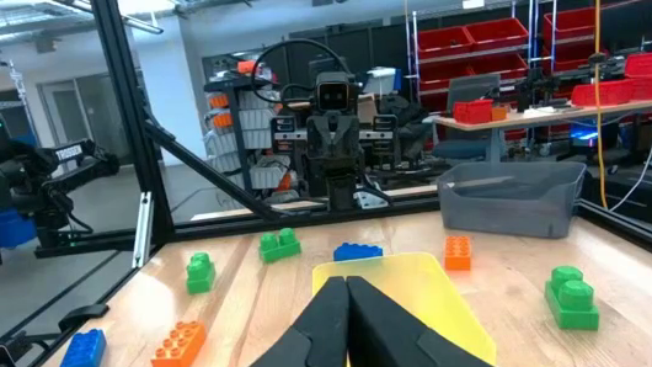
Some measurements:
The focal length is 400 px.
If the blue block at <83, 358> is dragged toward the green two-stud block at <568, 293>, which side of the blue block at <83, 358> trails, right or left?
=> left
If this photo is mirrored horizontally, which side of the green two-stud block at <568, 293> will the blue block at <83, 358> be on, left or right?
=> right
